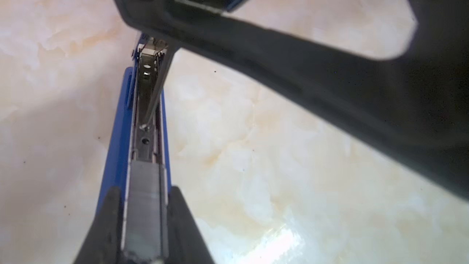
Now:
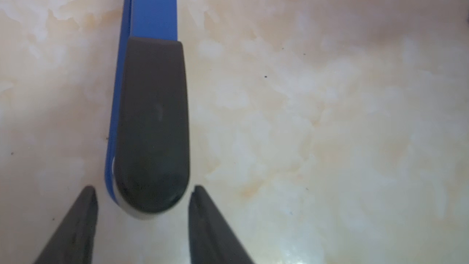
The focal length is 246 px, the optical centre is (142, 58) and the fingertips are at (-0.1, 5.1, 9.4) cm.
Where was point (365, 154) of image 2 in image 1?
[292, 119]
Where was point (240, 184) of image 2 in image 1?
[204, 155]
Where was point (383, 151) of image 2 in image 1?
[305, 115]
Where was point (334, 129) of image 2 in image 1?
[268, 103]
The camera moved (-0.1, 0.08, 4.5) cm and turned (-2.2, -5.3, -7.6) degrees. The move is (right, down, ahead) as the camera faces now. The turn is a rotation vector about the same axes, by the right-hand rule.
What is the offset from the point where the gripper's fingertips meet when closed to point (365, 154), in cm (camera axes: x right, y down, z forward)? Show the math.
Match in image 1: (292, 119)
Lens distortion: small
Without the rotation = (292, 119) rotated by (2.2, 5.3, 7.6) degrees = (314, 134)
Disparity in x = 314 - 365 = -51 px
Pixels from centre = 314 - 142 = 172 px
Depth = (focal length * move right - pixels from centre * move ahead) / disparity = (246 * (-0.1) - 172 * 4.5) / (-51) = (-24.6 - 774) / (-51) = -798.6 / (-51) = 15.7 cm
Right of the camera ~ 14.3 cm
Down from the camera ~ 5.7 cm
From the fingertips = (right, down, depth) - fingertips = (14.3, 5.7, 15.7) - (-0.1, 5.1, 9.4) = (14.4, 0.6, 6.3) cm
Would closing now pinch that exact spot? no
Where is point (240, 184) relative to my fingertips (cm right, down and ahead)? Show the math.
Match in image 1: (204, 155)
Lens distortion: small
Without the rotation = (204, 155) rotated by (2.2, 5.3, 7.6) degrees = (215, 155)
Disparity in y = 155 - 184 = -29 px
Pixels from centre = 155 - 58 = 97 px
Depth = (focal length * move down - pixels from centre * move ahead) / disparity = (246 * 0.08 - 97 * 4.5) / (-29) = (19.68 - 436.5) / (-29) = -416.82 / (-29) = 14.4 cm
Right of the camera ~ 5.7 cm
Down from the camera ~ 6.8 cm
From the fingertips = (right, down, depth) - fingertips = (5.7, 6.8, 14.4) - (-0.1, 5.1, 9.4) = (5.8, 1.7, 5.0) cm
Would closing now pinch that exact spot? no
